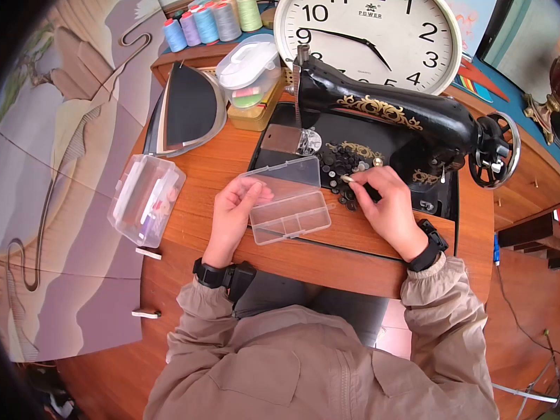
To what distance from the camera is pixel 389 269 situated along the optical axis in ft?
1.055

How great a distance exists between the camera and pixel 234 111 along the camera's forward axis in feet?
1.271

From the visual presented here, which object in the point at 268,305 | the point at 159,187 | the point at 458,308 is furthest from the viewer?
the point at 268,305

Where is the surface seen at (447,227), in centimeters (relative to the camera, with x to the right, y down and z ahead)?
(32.1, 3.1, 32.3)

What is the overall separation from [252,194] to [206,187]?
0.420ft

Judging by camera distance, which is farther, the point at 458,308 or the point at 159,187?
the point at 159,187

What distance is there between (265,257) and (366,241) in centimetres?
17.3

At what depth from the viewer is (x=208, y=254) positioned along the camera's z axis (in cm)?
31.9

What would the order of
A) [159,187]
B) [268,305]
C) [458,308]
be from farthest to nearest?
[268,305], [159,187], [458,308]

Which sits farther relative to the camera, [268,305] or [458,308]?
[268,305]

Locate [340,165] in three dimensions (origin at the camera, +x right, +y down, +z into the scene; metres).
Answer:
(0.111, -0.083, 0.381)

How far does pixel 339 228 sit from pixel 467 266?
10.97 inches

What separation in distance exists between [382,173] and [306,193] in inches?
5.34

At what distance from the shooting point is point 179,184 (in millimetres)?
412

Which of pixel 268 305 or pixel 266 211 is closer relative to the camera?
pixel 266 211

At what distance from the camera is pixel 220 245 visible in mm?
316

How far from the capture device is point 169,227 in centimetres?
39.4

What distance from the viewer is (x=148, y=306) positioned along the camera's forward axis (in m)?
1.129

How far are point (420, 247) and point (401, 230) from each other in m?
0.044

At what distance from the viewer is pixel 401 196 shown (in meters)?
0.254

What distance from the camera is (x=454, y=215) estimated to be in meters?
0.334

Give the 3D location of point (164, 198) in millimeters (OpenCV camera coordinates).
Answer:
(-238, -25, 397)

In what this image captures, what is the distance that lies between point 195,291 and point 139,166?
0.288 m
